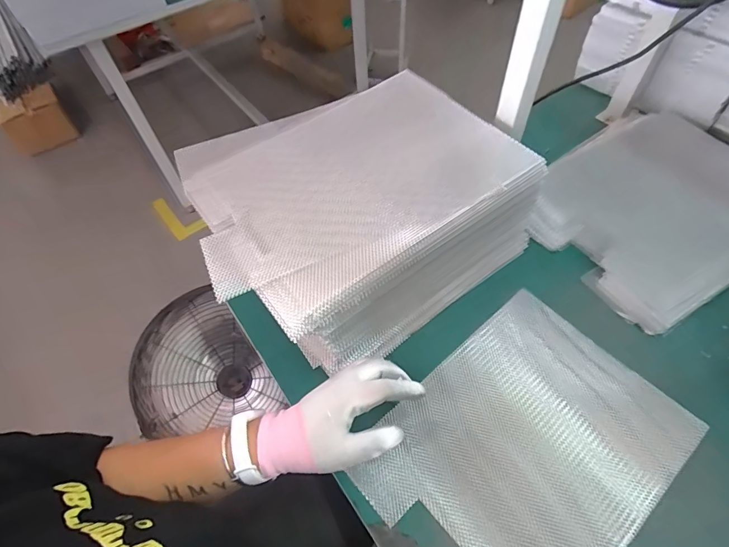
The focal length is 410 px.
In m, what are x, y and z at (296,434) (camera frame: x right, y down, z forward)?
(-0.063, 0.151, 0.384)

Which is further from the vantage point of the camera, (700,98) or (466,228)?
(700,98)

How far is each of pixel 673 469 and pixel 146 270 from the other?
7.831 ft

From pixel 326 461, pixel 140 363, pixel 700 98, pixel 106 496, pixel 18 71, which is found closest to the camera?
pixel 106 496

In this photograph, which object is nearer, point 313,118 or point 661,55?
point 313,118

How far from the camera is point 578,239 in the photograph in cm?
57.3

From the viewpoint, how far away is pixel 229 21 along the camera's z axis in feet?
7.684

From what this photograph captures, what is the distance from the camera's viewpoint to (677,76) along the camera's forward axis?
26.37 inches

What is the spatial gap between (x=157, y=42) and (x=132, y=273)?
4.350ft

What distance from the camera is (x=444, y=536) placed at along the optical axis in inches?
16.41

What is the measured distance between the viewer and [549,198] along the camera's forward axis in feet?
1.914

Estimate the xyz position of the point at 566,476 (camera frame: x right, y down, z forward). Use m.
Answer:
(0.219, 0.220, 0.446)

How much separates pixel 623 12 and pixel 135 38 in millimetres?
2527

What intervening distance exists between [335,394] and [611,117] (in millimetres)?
705

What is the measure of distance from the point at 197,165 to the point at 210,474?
1.164ft

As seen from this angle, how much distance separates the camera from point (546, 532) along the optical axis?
41.7 centimetres

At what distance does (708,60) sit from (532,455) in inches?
25.80

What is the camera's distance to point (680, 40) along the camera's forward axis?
0.630 m

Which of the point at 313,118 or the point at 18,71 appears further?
the point at 18,71

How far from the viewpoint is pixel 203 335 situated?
3.215 ft

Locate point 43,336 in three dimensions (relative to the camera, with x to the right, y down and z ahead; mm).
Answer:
(-1699, 333, 2176)

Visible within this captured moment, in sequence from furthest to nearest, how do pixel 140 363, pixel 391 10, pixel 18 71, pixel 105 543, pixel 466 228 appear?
1. pixel 391 10
2. pixel 18 71
3. pixel 140 363
4. pixel 466 228
5. pixel 105 543

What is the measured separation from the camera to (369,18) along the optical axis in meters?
1.670
